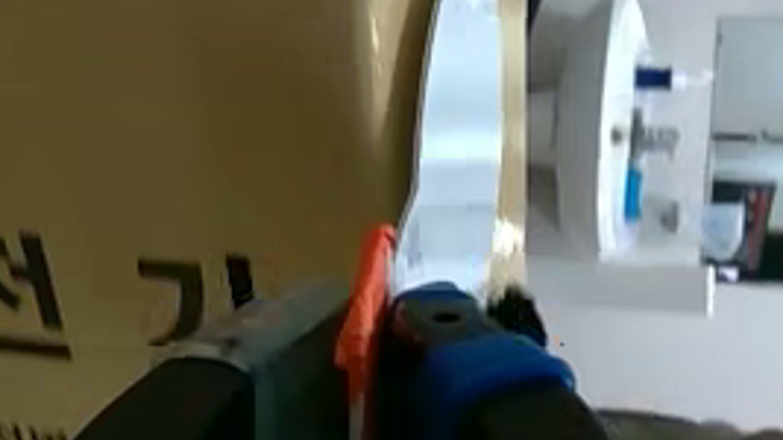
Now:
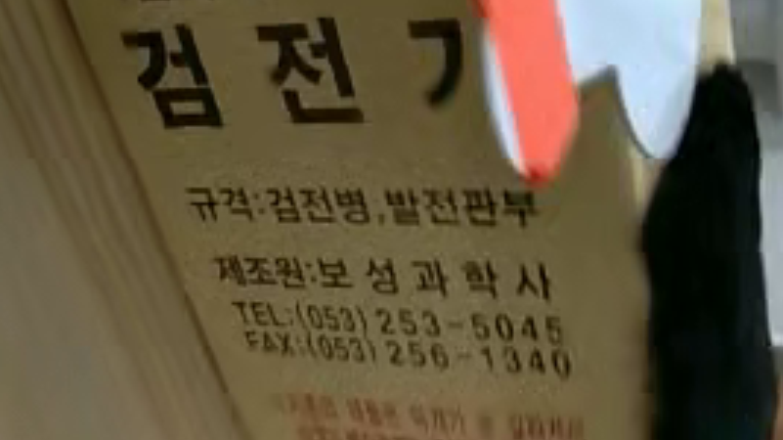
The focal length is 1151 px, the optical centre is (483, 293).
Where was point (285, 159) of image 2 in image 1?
out of view
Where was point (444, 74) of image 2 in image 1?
[177, 323]
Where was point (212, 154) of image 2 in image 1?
out of view
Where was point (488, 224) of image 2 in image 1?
out of view
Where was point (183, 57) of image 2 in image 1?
out of view
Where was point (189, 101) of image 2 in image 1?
out of view
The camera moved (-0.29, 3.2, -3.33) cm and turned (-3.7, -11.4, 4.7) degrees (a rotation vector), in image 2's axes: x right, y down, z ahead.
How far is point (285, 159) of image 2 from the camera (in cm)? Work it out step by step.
In image 1: out of view, so can't triangulate
Depth ≈ 21.1 cm
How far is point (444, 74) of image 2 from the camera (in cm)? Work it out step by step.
In image 1: (177, 323)
Lens distortion: small
Without the rotation = (177, 323) rotated by (3.7, 11.4, -4.7) degrees = (413, 264)
Disparity in y = 264 - 74 = 190 px
Pixels from centre = 264 - 293 = -29 px
Depth = (focal length × move down - pixels from centre × move ahead) / disparity = (1151 × 3.2 - (-29) × (-3.33)) / 190 = (3683.2 - 96.57) / 190 = 3586.63 / 190 = 18.9 cm
